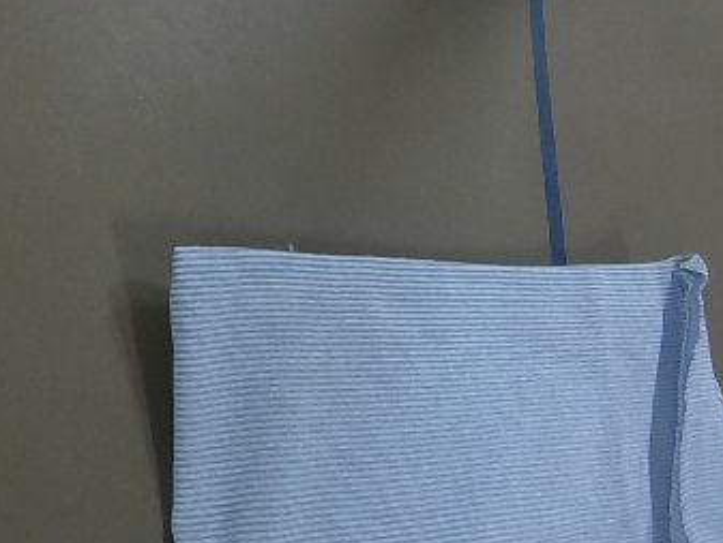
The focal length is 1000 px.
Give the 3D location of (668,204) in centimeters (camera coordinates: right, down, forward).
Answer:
(16.5, -3.7, 56.7)

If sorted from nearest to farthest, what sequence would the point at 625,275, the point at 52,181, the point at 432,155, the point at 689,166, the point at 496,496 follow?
the point at 52,181
the point at 496,496
the point at 432,155
the point at 625,275
the point at 689,166

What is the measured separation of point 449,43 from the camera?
1.627 ft

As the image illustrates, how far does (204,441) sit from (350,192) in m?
0.133

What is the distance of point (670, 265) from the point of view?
549 millimetres

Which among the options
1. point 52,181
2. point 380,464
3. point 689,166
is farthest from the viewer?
point 689,166

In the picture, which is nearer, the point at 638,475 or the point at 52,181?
the point at 52,181

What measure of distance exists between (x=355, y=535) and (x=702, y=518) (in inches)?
8.15

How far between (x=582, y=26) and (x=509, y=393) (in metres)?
0.222

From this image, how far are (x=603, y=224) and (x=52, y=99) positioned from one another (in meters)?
0.296

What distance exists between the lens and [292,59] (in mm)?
435

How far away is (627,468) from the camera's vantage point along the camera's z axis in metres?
0.491

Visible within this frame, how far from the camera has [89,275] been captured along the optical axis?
0.353m

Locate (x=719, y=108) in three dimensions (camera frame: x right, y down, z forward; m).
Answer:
(0.211, -0.098, 0.621)

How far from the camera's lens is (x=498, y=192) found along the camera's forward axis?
0.492m

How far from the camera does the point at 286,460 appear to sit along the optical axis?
0.379 metres

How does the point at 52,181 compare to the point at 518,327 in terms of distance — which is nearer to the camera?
the point at 52,181

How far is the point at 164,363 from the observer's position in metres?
0.365

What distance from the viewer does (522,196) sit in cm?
50.0

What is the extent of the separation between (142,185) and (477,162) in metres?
0.180

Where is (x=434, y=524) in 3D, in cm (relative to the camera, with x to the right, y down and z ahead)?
(2.9, 10.2, 41.5)

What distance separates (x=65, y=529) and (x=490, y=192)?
25.8 centimetres

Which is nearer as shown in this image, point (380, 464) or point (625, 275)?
point (380, 464)
